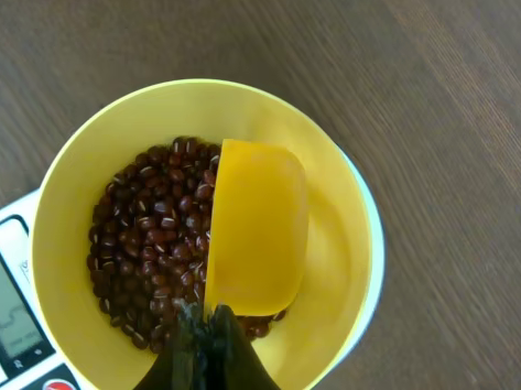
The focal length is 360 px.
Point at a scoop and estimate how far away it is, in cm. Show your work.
Position in the image: (261, 208)
Edge pixels: (251, 316), (266, 143)
Size in pixels = sqrt((266 - 251)^2 + (316 - 143)^2) = 174 px
Real size ≈ 5.4 cm
Distance = focal length * real size / size in pixels = 360 * 5.4 / 174 = 11.2 cm
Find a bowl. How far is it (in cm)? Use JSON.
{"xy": [212, 109], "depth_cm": 15.1}
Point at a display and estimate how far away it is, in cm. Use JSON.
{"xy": [11, 327], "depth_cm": 16.8}
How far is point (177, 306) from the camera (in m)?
0.15
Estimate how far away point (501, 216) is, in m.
0.24
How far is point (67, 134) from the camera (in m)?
0.21
